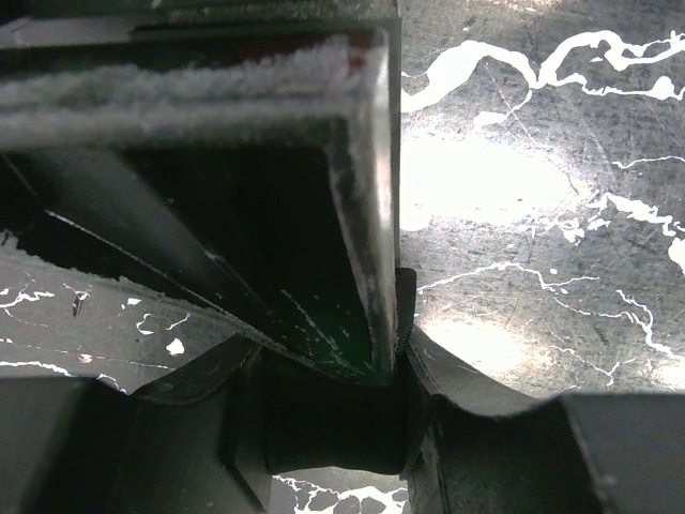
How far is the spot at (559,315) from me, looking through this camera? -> 15.3 centimetres
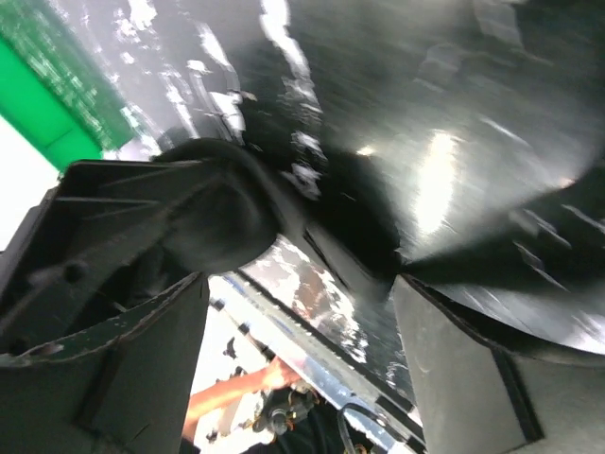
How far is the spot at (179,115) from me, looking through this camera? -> 19.6 centimetres
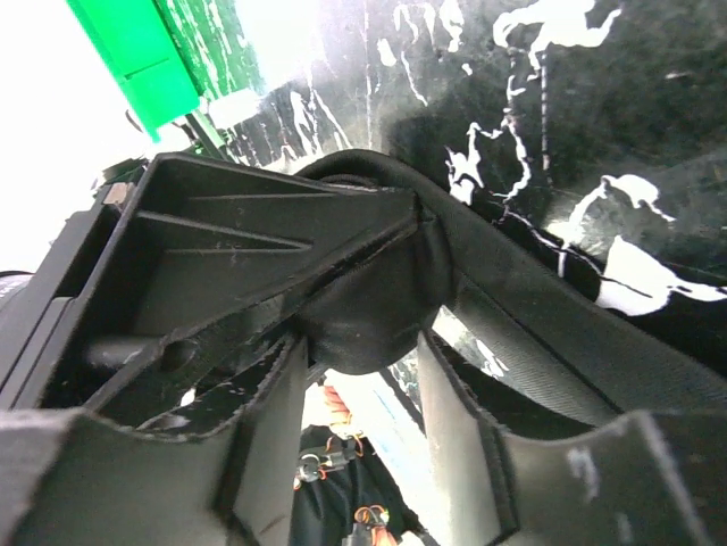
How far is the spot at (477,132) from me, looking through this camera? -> 10.0 centimetres
